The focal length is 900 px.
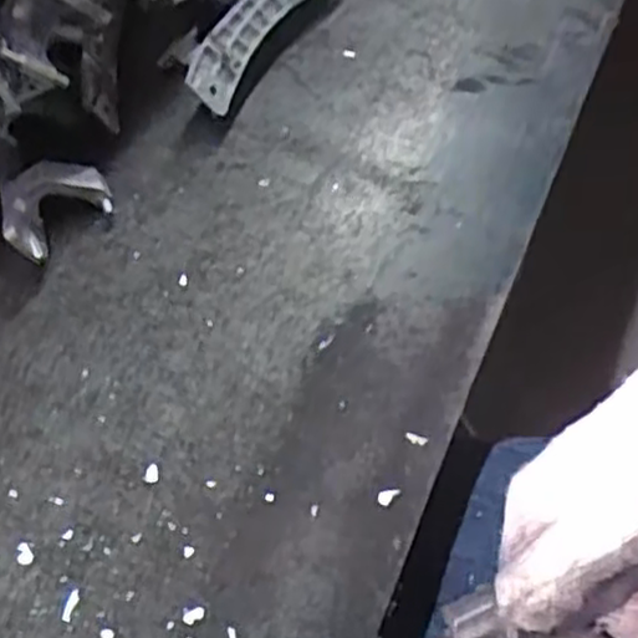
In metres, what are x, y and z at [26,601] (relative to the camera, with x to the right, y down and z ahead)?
(-0.129, 0.125, 0.391)

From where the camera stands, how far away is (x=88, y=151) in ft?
1.693

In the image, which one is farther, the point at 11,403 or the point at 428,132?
the point at 428,132

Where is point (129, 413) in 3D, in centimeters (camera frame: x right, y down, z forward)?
(-9.3, 4.7, 44.0)

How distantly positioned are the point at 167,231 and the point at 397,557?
0.215 m

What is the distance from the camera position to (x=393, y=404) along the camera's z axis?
44.9cm

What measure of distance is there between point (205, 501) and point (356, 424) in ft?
0.272

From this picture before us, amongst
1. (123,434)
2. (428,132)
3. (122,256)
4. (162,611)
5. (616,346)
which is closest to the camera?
(162,611)

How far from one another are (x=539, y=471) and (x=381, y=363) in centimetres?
9.7

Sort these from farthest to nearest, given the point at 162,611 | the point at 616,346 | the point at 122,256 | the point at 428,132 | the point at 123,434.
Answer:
the point at 616,346
the point at 428,132
the point at 122,256
the point at 123,434
the point at 162,611

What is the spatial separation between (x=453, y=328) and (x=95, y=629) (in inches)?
8.99

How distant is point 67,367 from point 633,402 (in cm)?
27.0

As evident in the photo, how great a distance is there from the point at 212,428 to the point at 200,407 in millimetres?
13

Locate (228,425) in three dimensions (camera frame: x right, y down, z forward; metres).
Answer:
(-0.045, 0.053, 0.443)

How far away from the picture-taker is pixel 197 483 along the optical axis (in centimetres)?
42.5

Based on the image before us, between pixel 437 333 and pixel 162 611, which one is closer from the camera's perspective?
pixel 162 611

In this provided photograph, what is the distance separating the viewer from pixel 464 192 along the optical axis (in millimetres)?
906

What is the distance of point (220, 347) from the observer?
464mm

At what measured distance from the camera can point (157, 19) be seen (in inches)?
22.00

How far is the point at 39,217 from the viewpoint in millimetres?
483

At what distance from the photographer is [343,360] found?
0.464 m

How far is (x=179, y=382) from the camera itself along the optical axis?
1.482 feet

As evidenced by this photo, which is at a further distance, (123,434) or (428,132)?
(428,132)
